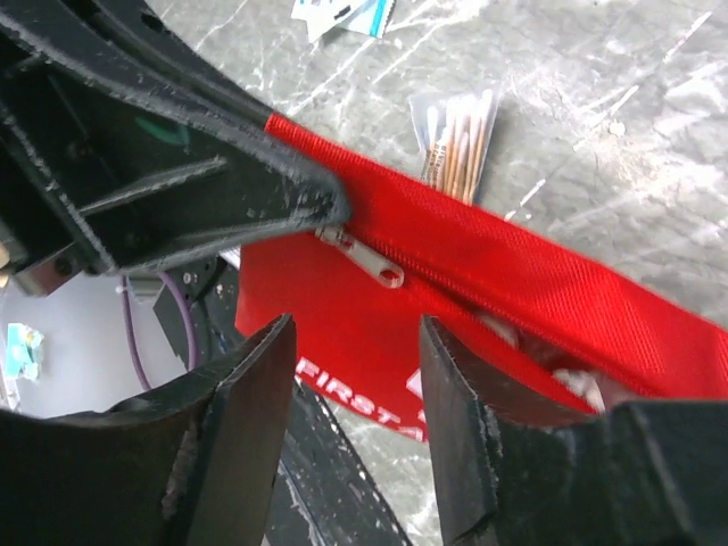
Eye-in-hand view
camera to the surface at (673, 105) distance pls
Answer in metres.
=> 0.213 metres.
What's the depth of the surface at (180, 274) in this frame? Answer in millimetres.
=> 420 millimetres.
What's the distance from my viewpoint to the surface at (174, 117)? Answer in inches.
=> 4.6 inches.
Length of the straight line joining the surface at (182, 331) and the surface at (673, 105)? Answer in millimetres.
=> 416 millimetres.
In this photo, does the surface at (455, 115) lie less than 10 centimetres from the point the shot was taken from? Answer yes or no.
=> No.
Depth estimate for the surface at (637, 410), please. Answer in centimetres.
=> 3.4 centimetres.
